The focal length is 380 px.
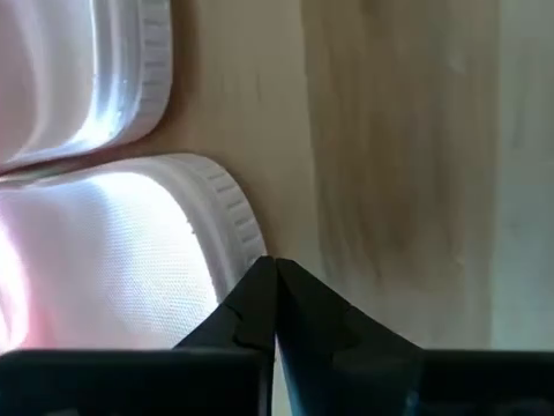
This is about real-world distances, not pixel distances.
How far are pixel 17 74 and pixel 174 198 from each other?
9.0cm

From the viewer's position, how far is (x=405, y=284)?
0.341 feet

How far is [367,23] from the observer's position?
94 millimetres

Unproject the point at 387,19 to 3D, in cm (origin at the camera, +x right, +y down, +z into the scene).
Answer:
(2.6, -4.5, 9.1)

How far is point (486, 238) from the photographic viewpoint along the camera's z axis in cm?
9.2

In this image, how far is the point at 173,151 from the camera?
5.29 inches

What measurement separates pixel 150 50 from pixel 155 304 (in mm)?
83

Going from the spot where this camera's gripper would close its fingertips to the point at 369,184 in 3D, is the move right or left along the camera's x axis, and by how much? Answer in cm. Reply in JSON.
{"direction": "right", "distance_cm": 2.4}

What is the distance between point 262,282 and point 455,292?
0.05 metres

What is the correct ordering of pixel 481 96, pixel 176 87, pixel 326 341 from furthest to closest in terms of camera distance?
pixel 176 87, pixel 481 96, pixel 326 341

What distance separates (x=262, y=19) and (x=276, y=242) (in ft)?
0.22

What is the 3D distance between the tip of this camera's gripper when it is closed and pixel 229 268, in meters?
0.01

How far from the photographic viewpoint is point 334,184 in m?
0.11

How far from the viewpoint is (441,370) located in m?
0.04

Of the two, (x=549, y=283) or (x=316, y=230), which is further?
(x=316, y=230)

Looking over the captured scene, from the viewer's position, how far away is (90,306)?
14.4cm

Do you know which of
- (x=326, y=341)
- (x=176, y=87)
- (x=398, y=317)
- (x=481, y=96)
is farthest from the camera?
(x=176, y=87)

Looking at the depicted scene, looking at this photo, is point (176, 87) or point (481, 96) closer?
point (481, 96)

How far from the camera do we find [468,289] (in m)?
0.10

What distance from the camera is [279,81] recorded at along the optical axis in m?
0.11

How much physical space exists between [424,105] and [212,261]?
69 millimetres

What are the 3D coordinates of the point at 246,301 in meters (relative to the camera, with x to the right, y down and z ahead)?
(-0.006, 0.019, 0.075)

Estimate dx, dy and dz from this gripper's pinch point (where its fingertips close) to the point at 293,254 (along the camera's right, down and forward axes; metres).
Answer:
(0.004, -0.005, 0.010)

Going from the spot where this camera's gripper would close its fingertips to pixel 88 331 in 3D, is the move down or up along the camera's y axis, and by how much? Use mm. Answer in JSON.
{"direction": "down", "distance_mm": 31}

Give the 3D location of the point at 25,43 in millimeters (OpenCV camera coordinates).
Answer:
(-93, -61, 131)

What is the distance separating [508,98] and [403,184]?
0.03 meters

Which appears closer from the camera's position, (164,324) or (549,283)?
(549,283)
